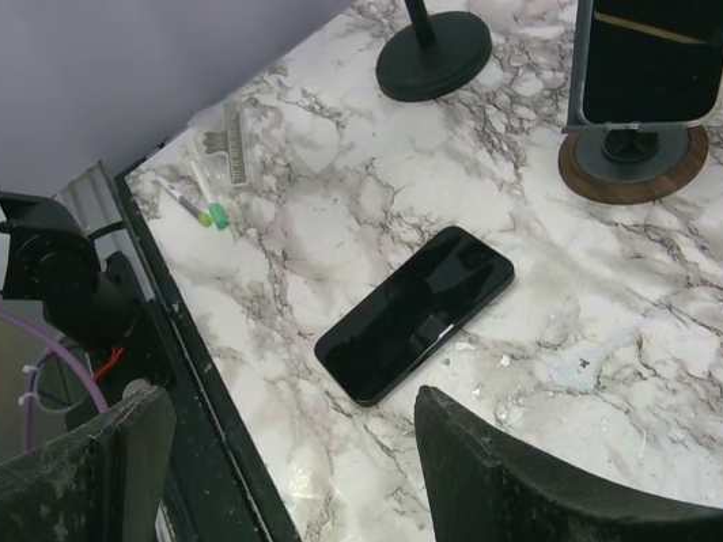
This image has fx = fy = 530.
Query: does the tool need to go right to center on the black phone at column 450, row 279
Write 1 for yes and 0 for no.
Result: 1
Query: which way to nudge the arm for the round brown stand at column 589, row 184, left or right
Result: Right
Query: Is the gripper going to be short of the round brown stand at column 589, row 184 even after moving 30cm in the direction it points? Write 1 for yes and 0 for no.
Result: 0
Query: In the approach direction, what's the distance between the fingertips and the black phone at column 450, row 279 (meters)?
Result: 0.194m
